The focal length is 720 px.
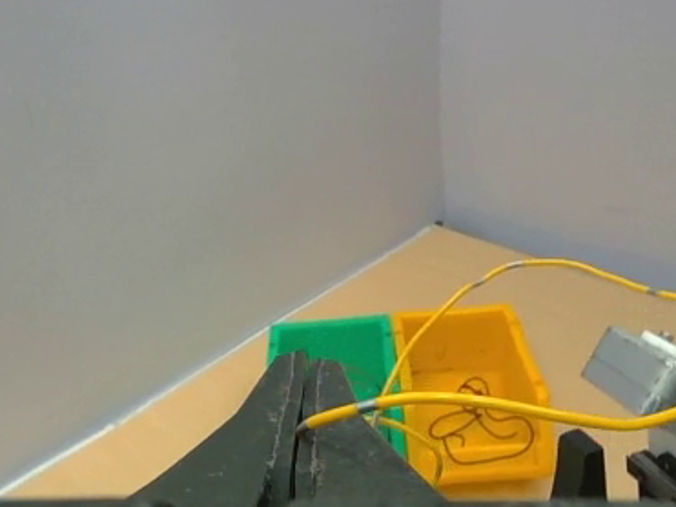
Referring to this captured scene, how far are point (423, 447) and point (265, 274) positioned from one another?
330mm

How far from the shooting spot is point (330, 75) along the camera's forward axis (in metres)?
0.82

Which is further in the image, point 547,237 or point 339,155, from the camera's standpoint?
point 547,237

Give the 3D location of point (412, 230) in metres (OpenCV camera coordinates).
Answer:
(0.106, -0.032, 1.024)

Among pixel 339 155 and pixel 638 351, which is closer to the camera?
pixel 638 351

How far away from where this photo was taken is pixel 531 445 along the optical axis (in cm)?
58.2

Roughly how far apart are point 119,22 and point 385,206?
0.45 meters

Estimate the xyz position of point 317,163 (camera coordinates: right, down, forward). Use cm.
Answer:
(-2.4, -10.6, 85.1)

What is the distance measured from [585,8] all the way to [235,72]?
1.261ft

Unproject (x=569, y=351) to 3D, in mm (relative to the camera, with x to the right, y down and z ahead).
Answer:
(246, 104, 752)

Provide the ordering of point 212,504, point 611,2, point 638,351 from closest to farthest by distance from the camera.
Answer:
point 212,504, point 638,351, point 611,2

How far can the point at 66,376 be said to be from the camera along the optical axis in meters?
0.69

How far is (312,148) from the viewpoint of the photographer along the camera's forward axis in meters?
0.84

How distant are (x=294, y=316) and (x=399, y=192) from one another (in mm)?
234

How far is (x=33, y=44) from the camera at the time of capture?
0.58 metres

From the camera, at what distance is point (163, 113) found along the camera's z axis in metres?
0.68

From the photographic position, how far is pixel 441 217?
3.490ft

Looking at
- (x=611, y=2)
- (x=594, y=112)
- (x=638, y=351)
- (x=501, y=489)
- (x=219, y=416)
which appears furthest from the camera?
(x=594, y=112)

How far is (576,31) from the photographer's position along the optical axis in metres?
0.80

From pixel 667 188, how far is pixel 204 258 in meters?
0.52

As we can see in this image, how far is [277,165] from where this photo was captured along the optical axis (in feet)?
2.64

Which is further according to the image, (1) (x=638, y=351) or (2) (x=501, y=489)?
(2) (x=501, y=489)

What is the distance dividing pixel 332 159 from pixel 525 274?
0.917 feet
